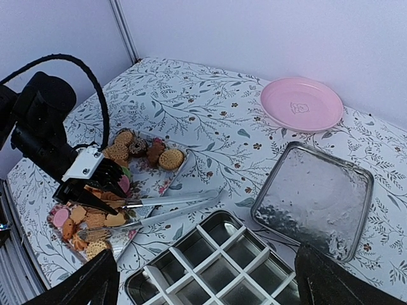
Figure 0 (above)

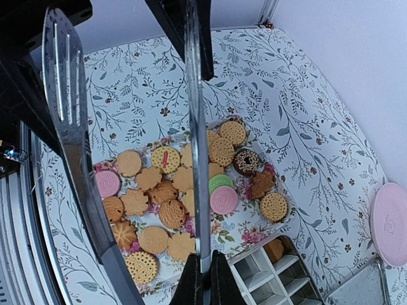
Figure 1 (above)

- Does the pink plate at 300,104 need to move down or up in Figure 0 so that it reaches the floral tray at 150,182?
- Down
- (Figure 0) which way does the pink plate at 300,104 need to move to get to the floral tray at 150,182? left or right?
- Left
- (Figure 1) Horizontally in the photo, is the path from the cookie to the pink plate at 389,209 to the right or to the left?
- Right
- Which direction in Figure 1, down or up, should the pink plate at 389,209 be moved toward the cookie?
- Up
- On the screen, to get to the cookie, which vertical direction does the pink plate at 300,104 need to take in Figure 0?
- Down
